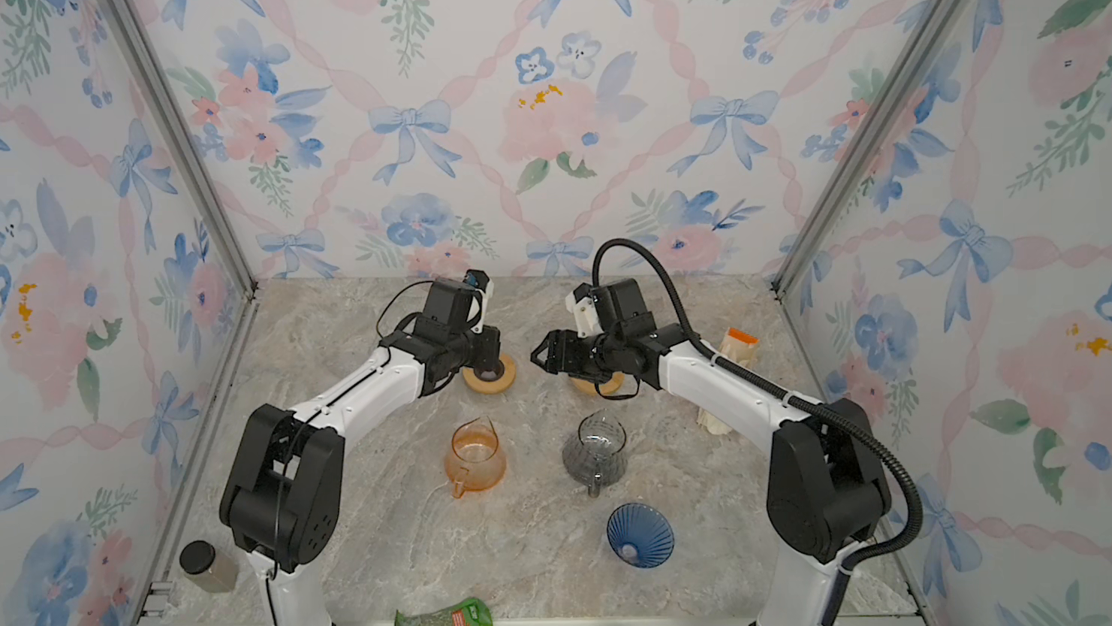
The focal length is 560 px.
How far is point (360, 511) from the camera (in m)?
0.91
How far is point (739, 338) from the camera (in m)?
0.99
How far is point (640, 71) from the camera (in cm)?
92.1
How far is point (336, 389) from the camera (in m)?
0.58
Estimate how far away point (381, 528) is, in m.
0.89
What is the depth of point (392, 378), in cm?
62.7
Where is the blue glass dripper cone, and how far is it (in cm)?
(638, 535), 84.4 cm
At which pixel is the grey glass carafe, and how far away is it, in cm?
(593, 458), 88.3 cm
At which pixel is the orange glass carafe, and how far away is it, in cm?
(476, 464), 95.1 cm
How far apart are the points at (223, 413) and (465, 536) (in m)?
0.51
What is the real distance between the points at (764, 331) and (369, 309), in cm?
82.3
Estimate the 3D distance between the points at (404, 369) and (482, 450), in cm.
36.8
